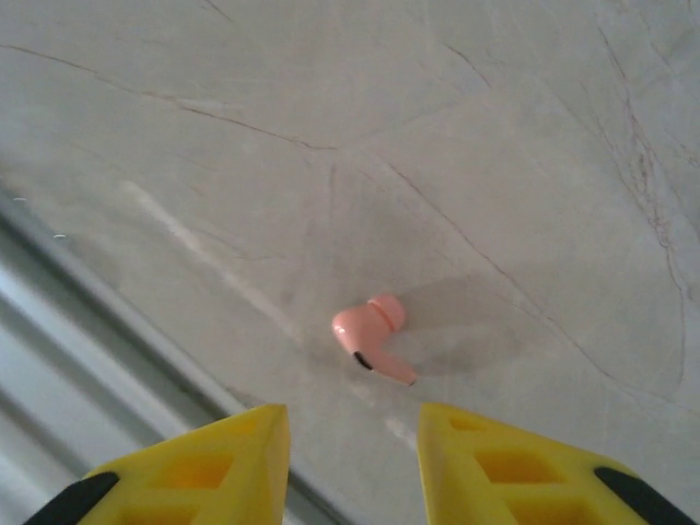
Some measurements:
How far are the fingers' ends from the loose pink earbud @ (372, 334), in centimetres? Number only.
4.3

